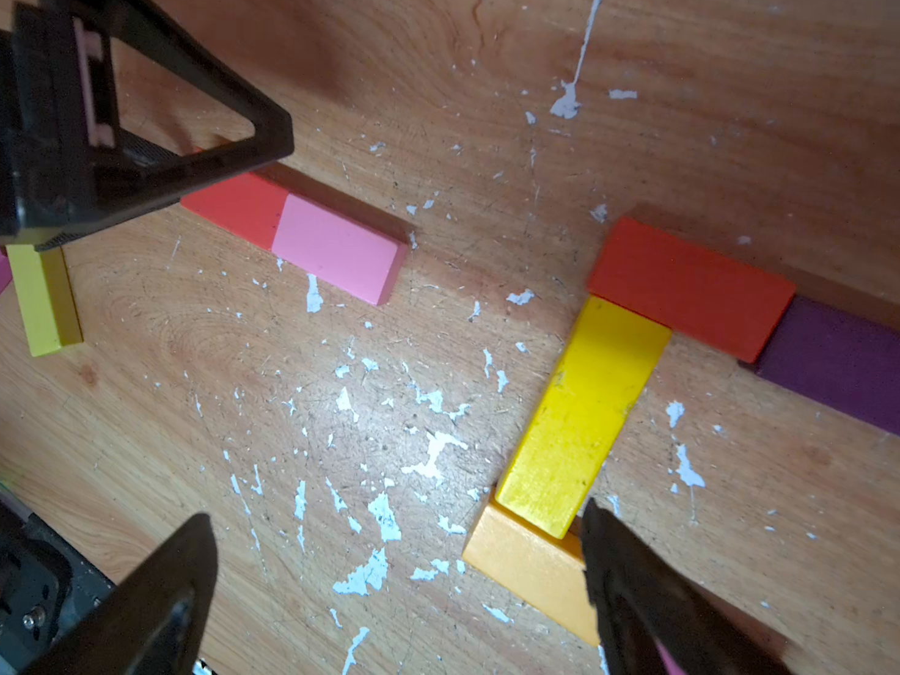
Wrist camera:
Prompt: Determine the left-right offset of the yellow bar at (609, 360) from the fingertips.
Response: 3.1 inches right or so.

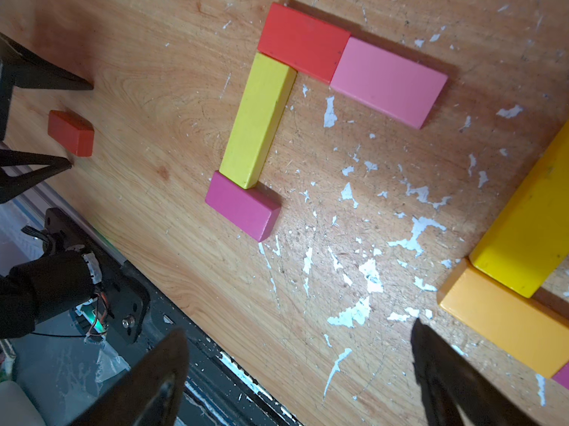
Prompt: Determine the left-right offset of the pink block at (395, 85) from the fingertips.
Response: 2.1 inches right or so.

